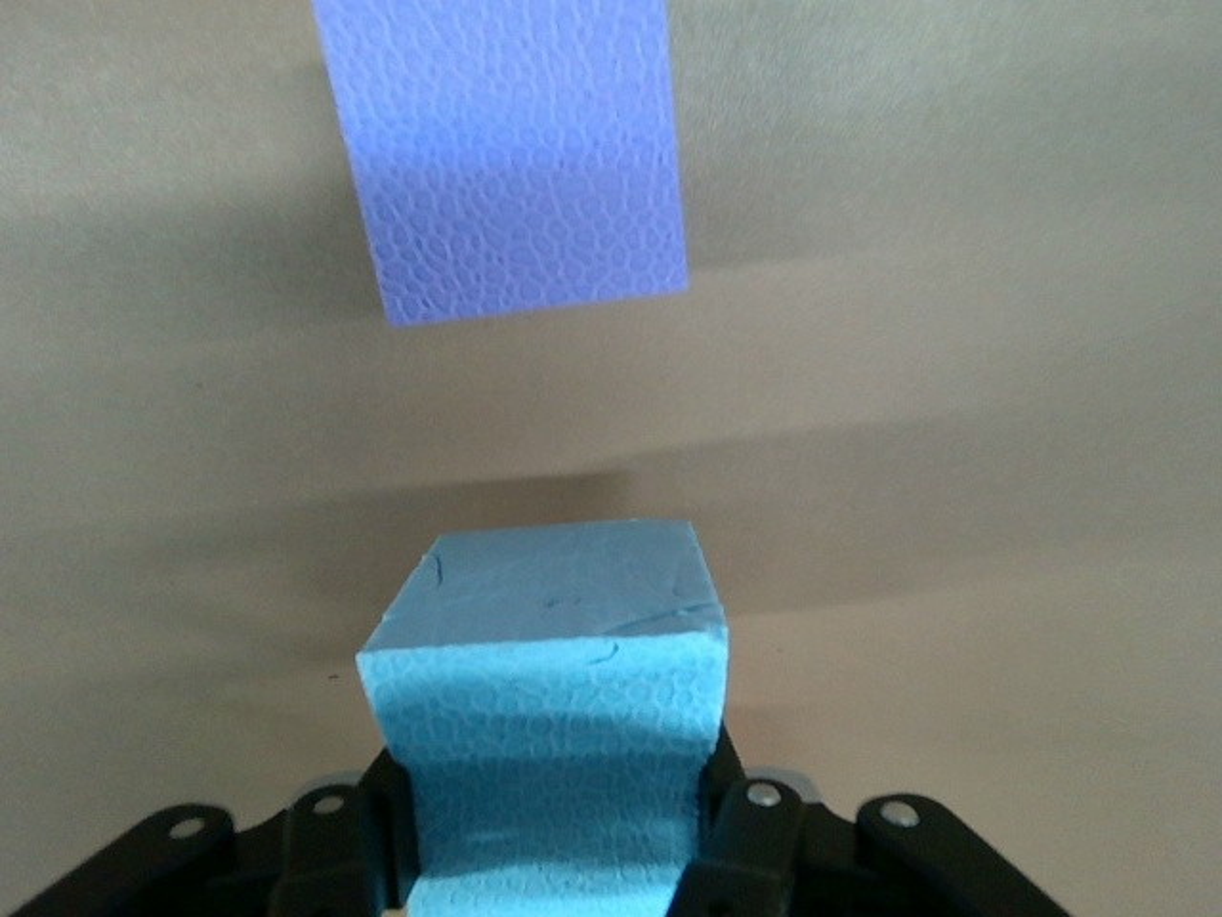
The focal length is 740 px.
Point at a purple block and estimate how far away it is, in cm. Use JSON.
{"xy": [506, 151], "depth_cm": 12.8}
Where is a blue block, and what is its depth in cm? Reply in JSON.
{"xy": [548, 723], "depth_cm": 13.2}
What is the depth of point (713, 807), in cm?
12.9
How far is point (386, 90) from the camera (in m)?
0.124
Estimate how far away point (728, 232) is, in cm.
19.8
